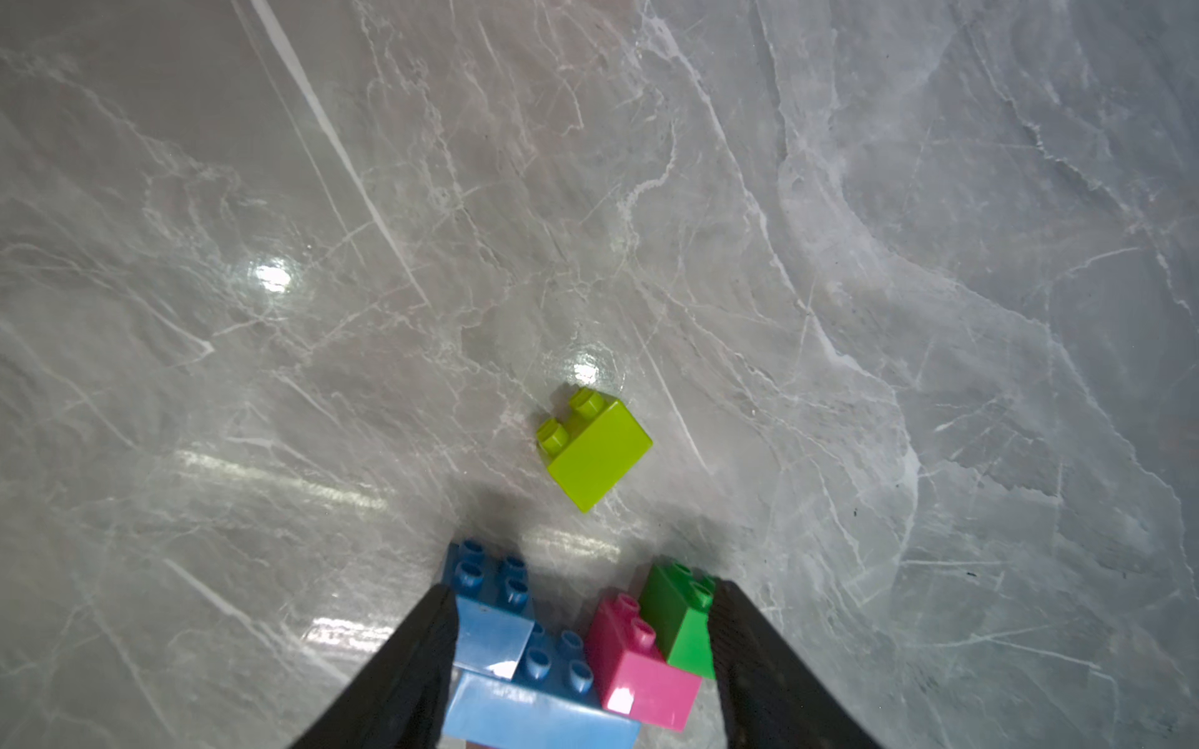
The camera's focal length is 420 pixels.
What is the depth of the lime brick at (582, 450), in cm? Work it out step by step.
Physical span: about 3.2 cm
Edge pixels: (553, 479), (626, 407)
Span in the image = sqrt((626 - 553)^2 + (479 - 407)^2) = 103 px
Distance from the camera = focal length * physical span / span in the image = 420 * 3.2 / 103 = 13.0 cm
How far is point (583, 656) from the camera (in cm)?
16.0
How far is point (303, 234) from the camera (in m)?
0.143
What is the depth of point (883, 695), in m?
0.203
